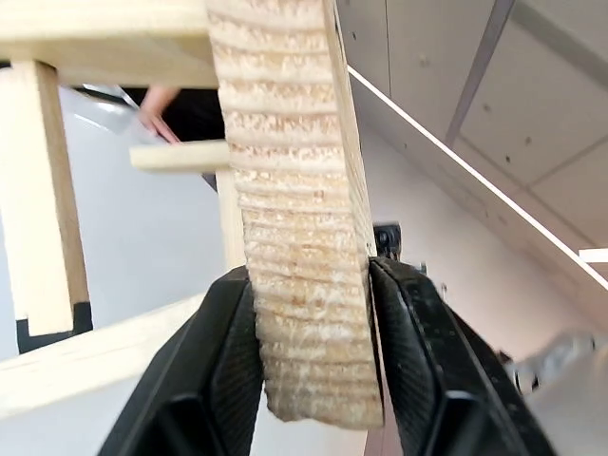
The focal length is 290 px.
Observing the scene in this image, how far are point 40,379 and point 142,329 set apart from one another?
3.8 cm

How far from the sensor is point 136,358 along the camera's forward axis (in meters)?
0.09

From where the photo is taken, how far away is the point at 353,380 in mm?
70

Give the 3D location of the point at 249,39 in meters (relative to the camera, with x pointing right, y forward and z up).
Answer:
(-0.016, 0.069, 0.049)

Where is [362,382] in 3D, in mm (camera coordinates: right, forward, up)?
(12, 71, -33)

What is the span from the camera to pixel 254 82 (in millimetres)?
70

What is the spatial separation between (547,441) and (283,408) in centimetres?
5.3

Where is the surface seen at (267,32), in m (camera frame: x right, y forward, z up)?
(-0.011, 0.068, 0.051)

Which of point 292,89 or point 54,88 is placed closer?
point 292,89

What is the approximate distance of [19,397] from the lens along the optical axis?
0.09 meters

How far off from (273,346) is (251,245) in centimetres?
2.5

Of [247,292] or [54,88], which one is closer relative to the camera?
[247,292]

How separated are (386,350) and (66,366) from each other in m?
0.10

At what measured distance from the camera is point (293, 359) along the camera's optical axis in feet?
0.23

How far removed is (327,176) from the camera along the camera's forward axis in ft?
0.23

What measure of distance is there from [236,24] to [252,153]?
0.03 m

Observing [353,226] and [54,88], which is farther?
[54,88]

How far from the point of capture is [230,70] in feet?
0.23

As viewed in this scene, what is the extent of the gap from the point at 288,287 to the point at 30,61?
0.12 metres

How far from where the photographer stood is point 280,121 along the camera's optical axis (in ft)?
0.23

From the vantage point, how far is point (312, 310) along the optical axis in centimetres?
7.0
